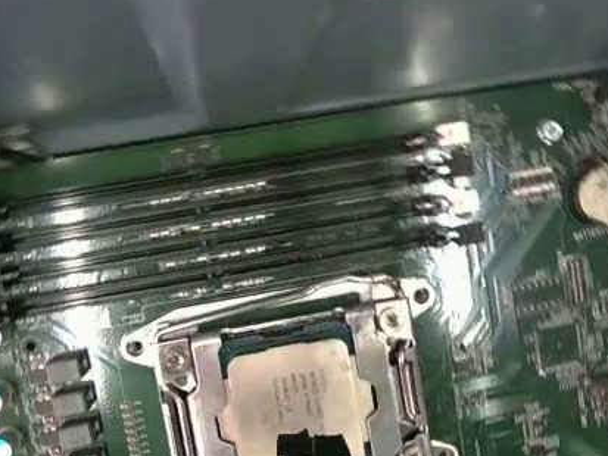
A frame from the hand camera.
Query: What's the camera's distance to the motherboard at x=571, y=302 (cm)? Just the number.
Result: 20.5
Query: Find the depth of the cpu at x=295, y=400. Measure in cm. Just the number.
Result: 18.5
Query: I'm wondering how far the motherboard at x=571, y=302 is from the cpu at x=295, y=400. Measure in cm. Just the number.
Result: 10.2
